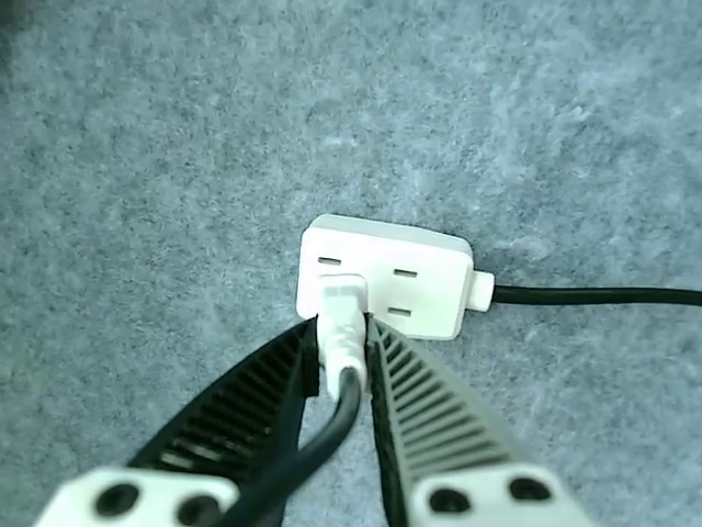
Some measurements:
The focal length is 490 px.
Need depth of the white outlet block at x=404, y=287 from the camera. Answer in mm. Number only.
142
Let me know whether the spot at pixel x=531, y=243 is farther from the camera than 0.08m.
Yes
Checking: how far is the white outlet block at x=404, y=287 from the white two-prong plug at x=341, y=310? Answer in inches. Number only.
0.9
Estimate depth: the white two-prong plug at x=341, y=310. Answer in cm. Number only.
12.8
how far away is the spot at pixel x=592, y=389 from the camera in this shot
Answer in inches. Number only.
6.5
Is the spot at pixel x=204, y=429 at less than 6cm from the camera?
No
